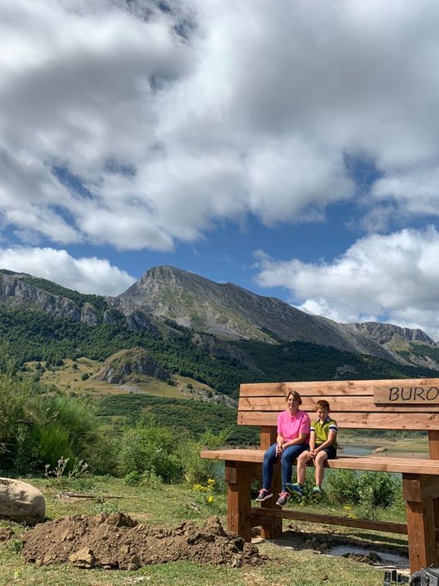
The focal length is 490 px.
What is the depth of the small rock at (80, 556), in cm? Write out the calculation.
Endpoints: (68, 559), (95, 559)
Real span ≈ 20.9 cm
Apparent span = 95 − 68 = 27 px
Depth = focal length × real span ÷ apparent span = 490 × 20.9 ÷ 27 = 379.3 cm
